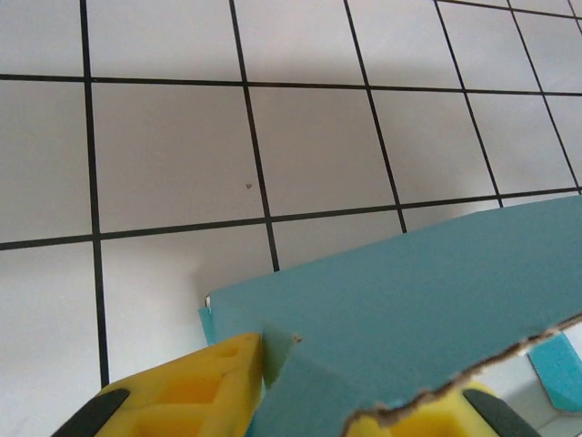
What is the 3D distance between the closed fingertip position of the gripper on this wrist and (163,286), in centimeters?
13.0

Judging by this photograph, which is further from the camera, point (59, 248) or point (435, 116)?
point (435, 116)

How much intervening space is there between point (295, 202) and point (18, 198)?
157mm

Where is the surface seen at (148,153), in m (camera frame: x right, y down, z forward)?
(-0.086, -0.041, 0.220)

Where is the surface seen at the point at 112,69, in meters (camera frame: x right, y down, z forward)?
(-0.113, -0.096, 0.227)

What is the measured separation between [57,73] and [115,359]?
0.563 feet

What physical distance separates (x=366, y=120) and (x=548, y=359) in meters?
0.20

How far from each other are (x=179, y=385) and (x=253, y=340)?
2.1 centimetres

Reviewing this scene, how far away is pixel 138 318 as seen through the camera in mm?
194

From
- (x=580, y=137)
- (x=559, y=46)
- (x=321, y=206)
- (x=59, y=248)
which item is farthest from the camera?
(x=559, y=46)

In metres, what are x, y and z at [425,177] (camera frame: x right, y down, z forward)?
(0.106, -0.033, 0.279)

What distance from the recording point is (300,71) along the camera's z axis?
27.0 cm

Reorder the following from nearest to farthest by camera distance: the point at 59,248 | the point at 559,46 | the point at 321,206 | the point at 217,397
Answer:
the point at 217,397, the point at 59,248, the point at 321,206, the point at 559,46

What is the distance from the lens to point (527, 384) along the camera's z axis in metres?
0.25

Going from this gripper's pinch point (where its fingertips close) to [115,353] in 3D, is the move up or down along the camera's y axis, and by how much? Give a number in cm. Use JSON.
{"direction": "down", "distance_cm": 3.5}

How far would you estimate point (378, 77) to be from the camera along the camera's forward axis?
292mm

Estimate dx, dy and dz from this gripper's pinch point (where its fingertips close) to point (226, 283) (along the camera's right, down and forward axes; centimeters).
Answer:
(-3.8, 0.3, 11.9)

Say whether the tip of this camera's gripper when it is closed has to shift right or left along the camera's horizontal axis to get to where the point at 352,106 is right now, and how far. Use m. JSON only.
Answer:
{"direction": "right", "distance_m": 0.047}

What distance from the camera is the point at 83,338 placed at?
7.24 inches

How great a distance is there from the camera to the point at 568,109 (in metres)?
0.36

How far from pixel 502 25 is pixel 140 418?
45.0 centimetres

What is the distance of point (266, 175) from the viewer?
0.785 feet

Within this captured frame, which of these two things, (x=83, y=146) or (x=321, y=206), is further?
(x=321, y=206)

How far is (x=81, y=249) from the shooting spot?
0.638 feet

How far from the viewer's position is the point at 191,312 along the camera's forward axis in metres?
0.20

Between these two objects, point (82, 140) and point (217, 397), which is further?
point (82, 140)

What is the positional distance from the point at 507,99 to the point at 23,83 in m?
0.38
